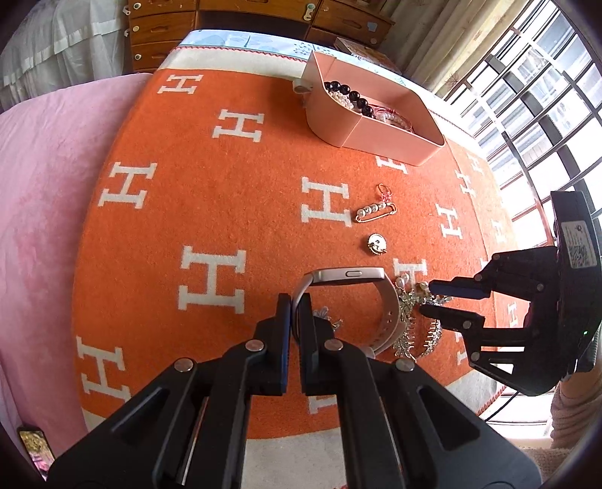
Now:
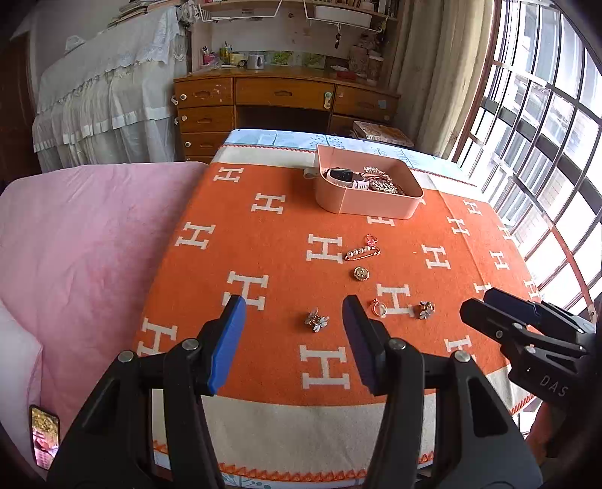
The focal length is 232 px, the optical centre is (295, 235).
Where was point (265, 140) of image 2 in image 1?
[234, 41]
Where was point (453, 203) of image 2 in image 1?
[458, 154]
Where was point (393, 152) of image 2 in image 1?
[393, 79]
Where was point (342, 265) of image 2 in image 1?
[351, 230]
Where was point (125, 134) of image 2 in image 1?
[68, 56]
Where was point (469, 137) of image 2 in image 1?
[464, 84]
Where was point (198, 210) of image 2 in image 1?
[132, 140]
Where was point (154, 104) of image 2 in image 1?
[102, 18]
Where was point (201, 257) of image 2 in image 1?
[136, 224]
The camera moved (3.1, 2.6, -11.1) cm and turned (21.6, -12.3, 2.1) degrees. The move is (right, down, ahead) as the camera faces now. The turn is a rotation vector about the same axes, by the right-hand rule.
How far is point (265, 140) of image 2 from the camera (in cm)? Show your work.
Same point in image 1: (234, 41)
Lens distortion: too large to triangulate
Depth ≈ 49.8 cm
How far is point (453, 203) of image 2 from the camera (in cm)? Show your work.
Same point in image 1: (458, 154)
Lens distortion: too large to triangulate
Depth ≈ 40.7 cm
